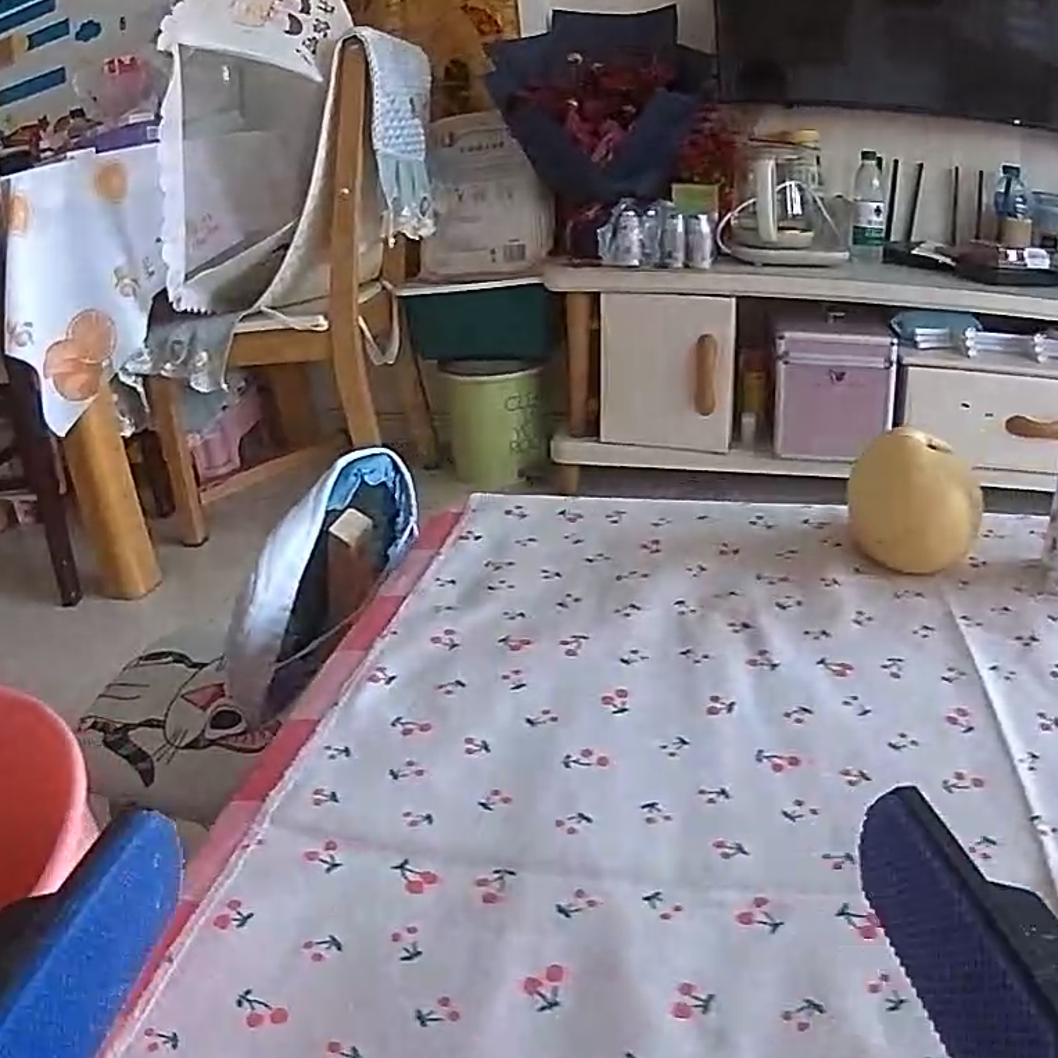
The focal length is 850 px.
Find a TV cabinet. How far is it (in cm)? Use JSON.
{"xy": [949, 369], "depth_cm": 133.7}
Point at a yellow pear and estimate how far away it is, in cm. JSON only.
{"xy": [915, 502], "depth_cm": 42.4}
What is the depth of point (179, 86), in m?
1.017
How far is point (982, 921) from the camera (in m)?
0.079
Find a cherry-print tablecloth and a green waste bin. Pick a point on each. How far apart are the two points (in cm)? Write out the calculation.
Cherry-print tablecloth: pixel (669, 978), depth: about 24.2 cm
Green waste bin: pixel (491, 422), depth: about 166.5 cm
Offset in the image plane: about 42.5 cm
Depth offset = 166.5 - 24.2 = 142.3 cm
Total distance = sqrt(offset in the image plane^2 + depth offset^2) = sqrt(42.5^2 + 142.3^2) = 148.5 cm
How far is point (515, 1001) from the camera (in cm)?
23.8
